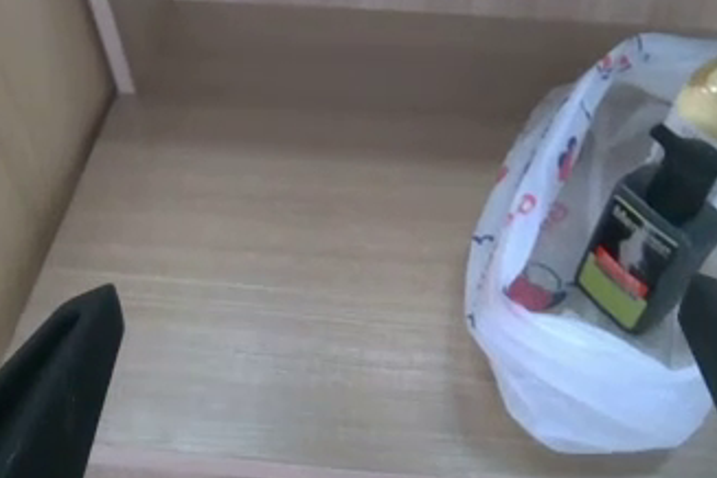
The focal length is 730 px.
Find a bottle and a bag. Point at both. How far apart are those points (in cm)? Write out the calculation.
Bottle: at (661, 226), depth ≈ 40.2 cm
Bag: at (601, 387), depth ≈ 36.7 cm
Difference across the image ≈ 9.8 cm
Depth difference = 40.2 - 36.7 = 3.5 cm
Distance = √(difference across the image² + depth difference²) = √(9.8² + 3.5²) = 10.4 cm
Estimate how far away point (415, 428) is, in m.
0.429
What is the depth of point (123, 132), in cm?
56.9
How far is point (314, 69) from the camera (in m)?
0.614
